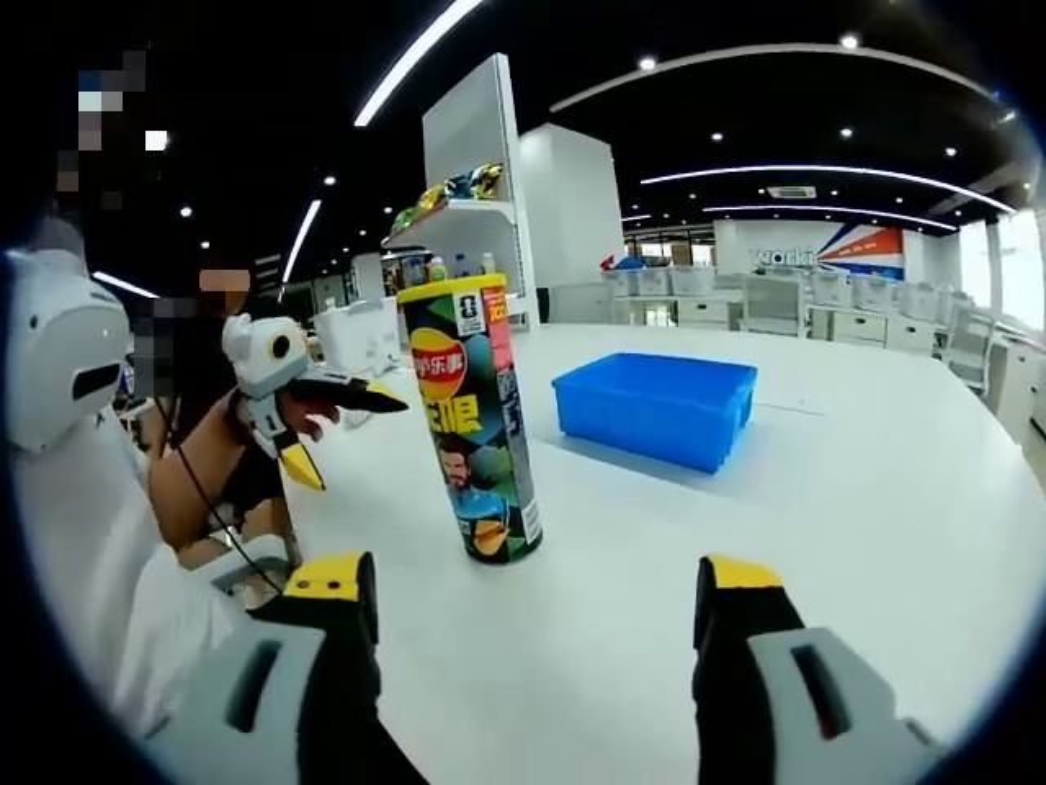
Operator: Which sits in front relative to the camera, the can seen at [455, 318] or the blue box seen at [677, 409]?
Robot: The can
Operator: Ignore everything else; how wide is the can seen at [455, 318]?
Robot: 6.0 cm
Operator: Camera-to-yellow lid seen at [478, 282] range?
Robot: 18.3 cm
